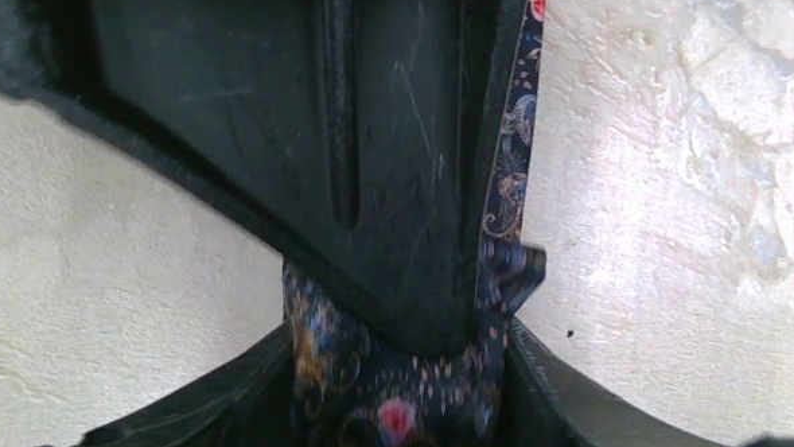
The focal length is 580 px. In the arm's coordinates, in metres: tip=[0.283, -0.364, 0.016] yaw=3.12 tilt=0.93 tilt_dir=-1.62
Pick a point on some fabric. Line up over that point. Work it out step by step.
Fabric: at (394, 411)
Where the gripper would land: (407, 320)
Error right in the image ≈ -0.002 m
Error up in the image ≈ -0.014 m
Image right, in the arm's axes = (cos(yaw), sin(yaw)) = (cos(3.12), sin(3.12)) = (-1.000, 0.022)
Image up, in the arm's axes = (-sin(yaw), cos(yaw)) = (-0.022, -1.000)
Move = error right × image right + error up × image up = -0.002 × (-1.000, 0.022) + (-0.014) × (-0.022, -1.000) = (0.002, 0.014) m
New position = tip + move = (0.283, -0.364) + (0.002, 0.014) = (0.285, -0.350) m
Distance to move = √(0.002² + 0.014²) = 0.014 m
Lined up before moving (within 0.02 m)? 0.014 < 0.02, so yes
